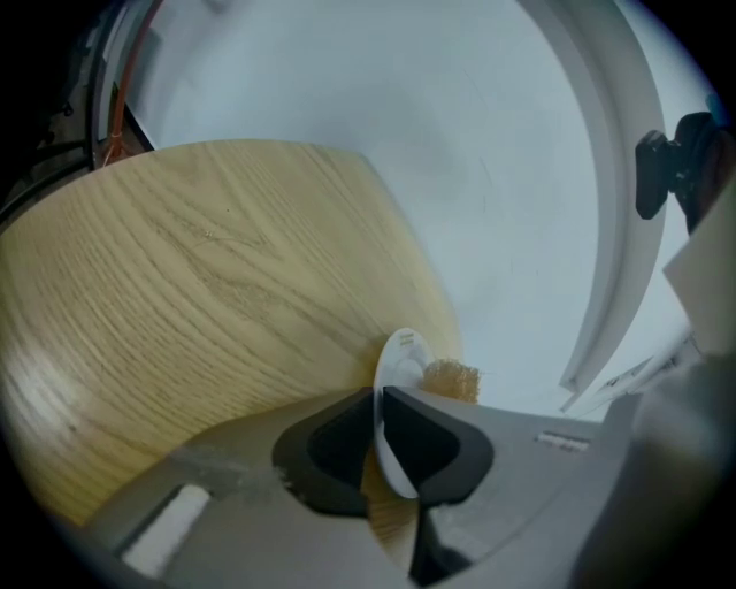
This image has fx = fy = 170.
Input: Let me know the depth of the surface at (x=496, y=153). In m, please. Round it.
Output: 0.27
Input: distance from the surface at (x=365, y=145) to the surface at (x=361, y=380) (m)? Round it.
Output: 0.46
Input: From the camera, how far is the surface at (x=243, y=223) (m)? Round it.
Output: 0.08
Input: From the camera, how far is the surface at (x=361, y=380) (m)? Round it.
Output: 0.13
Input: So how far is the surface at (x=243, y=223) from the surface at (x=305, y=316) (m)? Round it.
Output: 0.06
